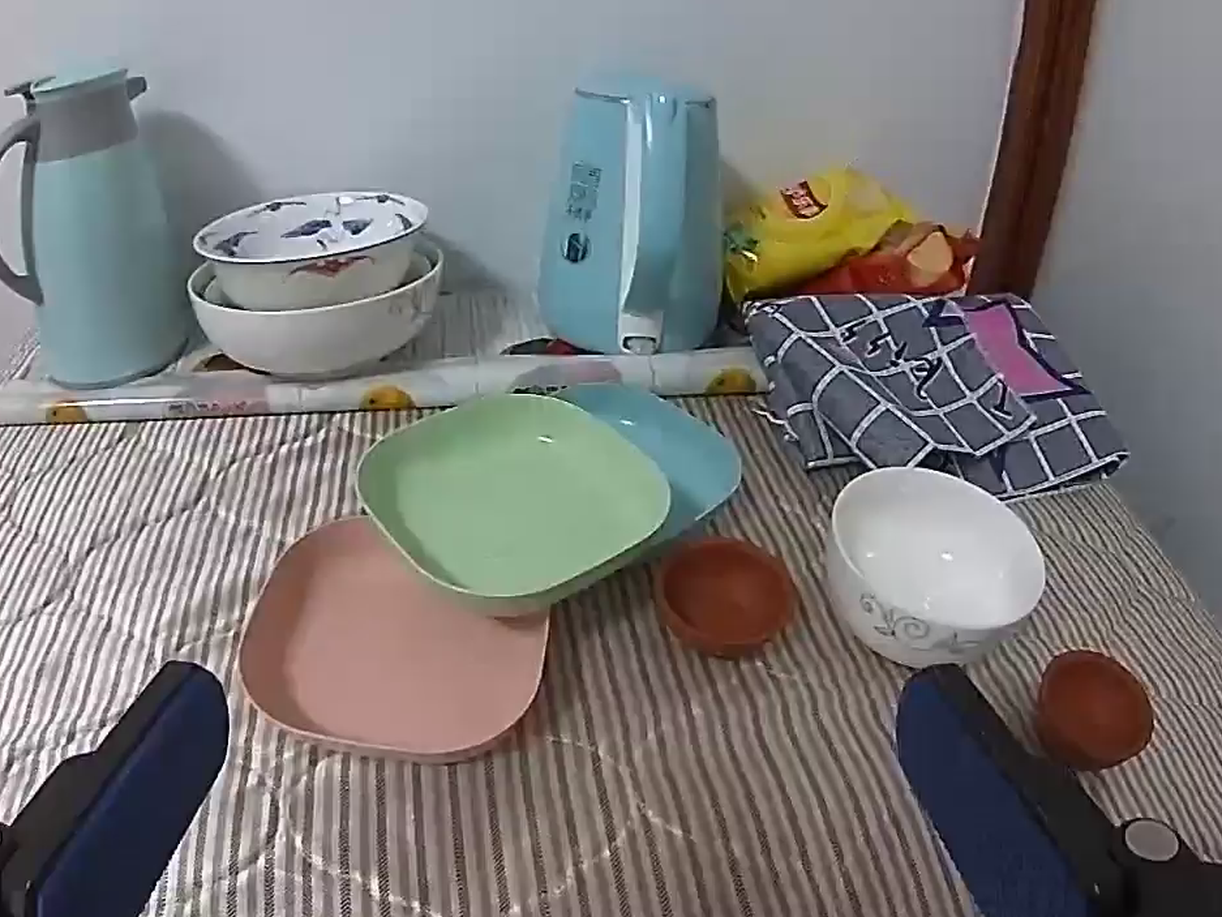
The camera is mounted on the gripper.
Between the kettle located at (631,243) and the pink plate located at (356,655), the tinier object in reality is the pink plate.
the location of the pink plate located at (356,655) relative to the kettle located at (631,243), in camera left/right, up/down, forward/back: 14.7 cm to the left, 24.0 cm down and 16.8 cm back
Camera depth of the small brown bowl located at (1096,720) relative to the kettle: closer.
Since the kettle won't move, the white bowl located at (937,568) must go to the left in the image to meet it.
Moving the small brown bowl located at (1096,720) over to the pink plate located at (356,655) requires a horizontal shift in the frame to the left.
